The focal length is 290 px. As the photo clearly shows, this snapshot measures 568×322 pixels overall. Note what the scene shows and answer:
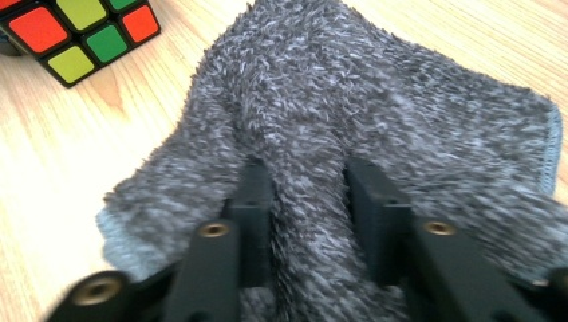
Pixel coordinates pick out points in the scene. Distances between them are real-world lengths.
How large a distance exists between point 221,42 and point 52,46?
0.234 feet

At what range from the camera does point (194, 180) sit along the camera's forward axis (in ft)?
0.303

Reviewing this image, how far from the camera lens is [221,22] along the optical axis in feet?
0.525

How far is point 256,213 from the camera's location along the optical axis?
0.071 metres

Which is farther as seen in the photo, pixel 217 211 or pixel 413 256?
pixel 217 211

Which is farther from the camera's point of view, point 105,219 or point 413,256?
point 105,219

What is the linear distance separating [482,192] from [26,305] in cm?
15.4

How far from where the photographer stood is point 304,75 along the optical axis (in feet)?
0.383

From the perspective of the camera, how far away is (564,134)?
0.112 metres

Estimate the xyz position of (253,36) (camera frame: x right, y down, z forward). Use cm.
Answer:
(-1.3, -5.6, 13.2)

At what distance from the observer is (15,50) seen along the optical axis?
0.145 m

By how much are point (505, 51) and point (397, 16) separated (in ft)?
0.189

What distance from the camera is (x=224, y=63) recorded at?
0.123 m

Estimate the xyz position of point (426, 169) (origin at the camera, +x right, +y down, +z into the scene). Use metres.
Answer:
(0.047, 0.003, 0.095)

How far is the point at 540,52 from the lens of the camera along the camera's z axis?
0.484 feet

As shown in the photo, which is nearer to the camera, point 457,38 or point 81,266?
point 81,266

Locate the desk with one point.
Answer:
[462, 40]

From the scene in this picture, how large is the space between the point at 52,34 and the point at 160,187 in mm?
90
